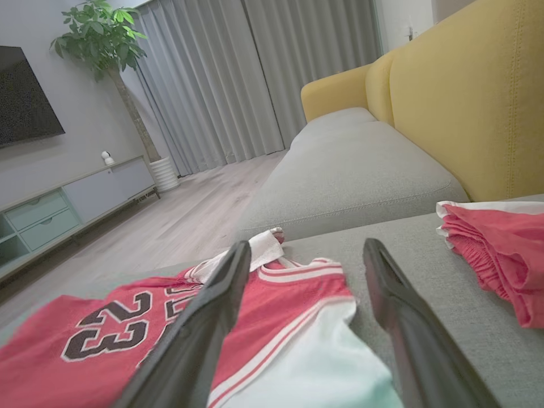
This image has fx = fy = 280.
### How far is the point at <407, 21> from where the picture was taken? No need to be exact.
Maybe 1.99 m.

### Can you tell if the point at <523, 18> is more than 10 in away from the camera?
yes

